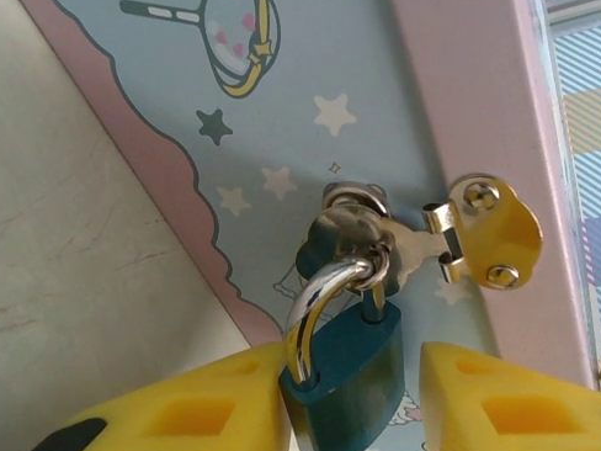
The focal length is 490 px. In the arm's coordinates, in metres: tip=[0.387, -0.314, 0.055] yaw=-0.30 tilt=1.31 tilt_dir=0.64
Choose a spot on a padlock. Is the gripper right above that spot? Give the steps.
Padlock: at (342, 377)
Where the gripper would land: (357, 368)
Gap right in the picture ≈ -0.016 m
Gap up in the picture ≈ -0.003 m
Picture right, in the arm's axes = (cos(yaw), sin(yaw)) = (cos(-0.30), sin(-0.30)) = (0.955, -0.296)
Picture up, in the arm's axes = (-sin(yaw), cos(yaw)) = (0.296, 0.955)
Move = gap right × picture right + gap up × picture up = -0.016 × (0.955, -0.296) + (-0.003) × (0.296, 0.955) = (-0.016, 0.002) m
Goal = tip + move = (0.387, -0.314) + (-0.016, 0.002) = (0.371, -0.312) m
Length of the move = √((-0.016)² + 0.002²) = 0.016 m
Lined up (within 0.02 m)? 0.016 < 0.02, so yes
